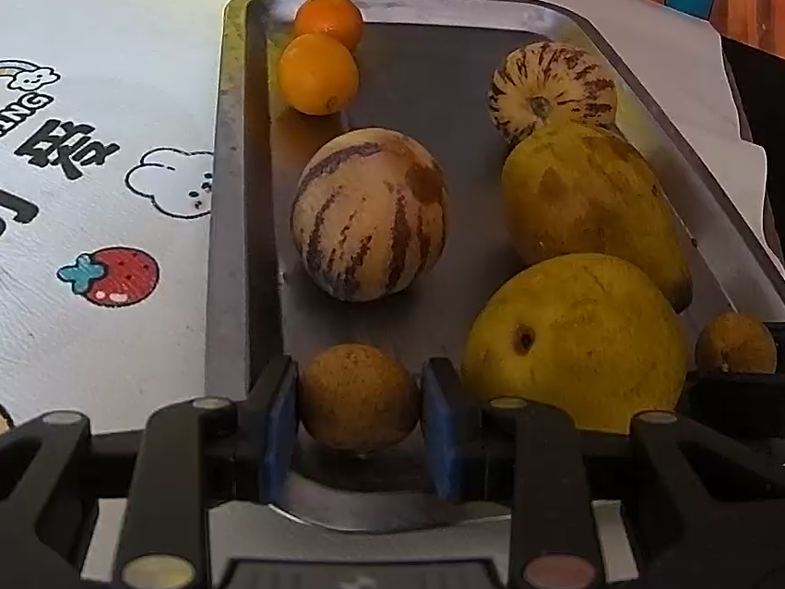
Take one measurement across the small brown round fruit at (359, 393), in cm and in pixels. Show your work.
Physical span ≈ 2.5 cm
Edge pixels: (359, 342), (359, 454)
Apparent span = 454 - 342 = 112 px
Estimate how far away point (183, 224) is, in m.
0.223
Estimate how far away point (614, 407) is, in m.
0.137
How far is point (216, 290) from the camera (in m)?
0.187
